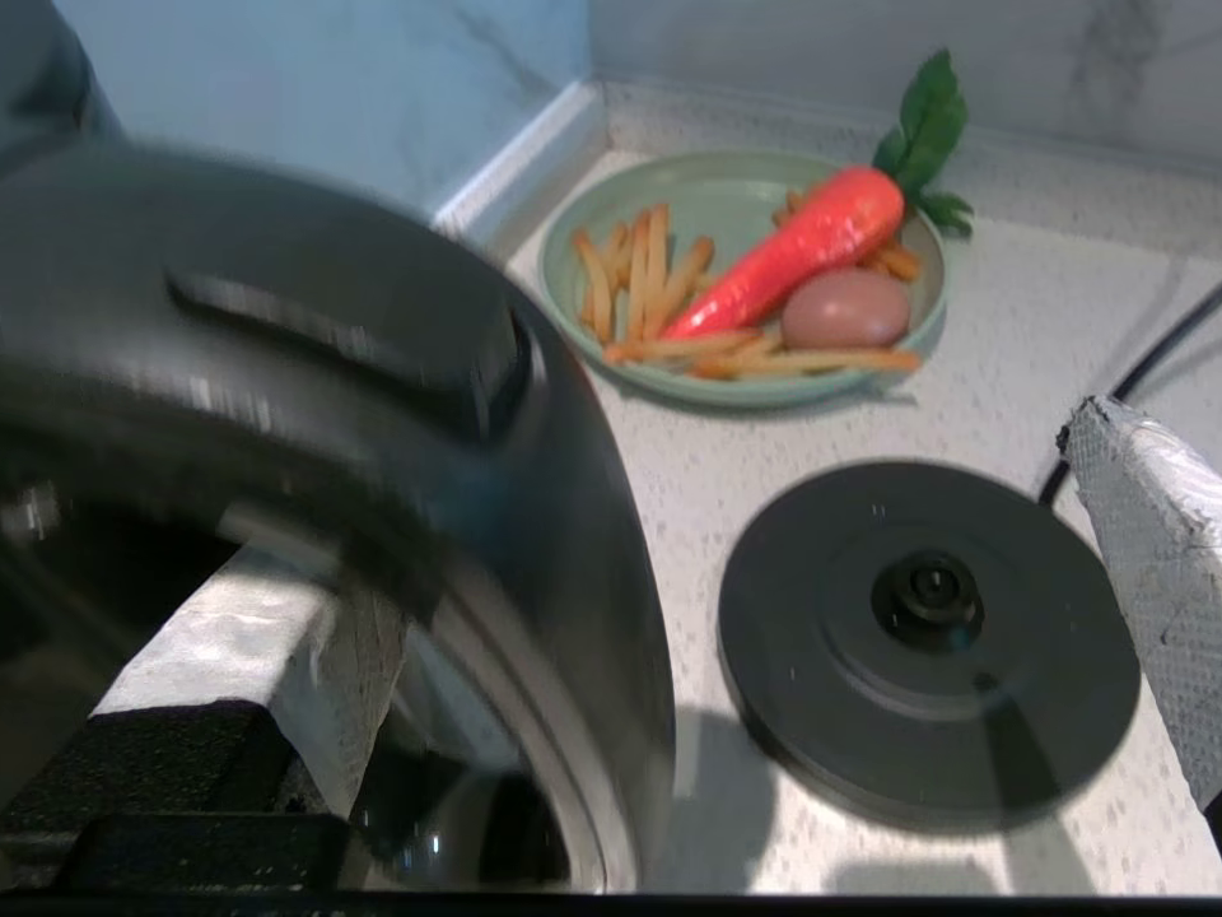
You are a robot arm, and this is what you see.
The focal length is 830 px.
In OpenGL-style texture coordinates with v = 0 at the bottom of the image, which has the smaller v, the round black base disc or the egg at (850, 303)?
the round black base disc
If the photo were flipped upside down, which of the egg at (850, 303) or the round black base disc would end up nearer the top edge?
the round black base disc
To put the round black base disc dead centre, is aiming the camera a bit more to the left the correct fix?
no
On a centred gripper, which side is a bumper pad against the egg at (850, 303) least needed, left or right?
left
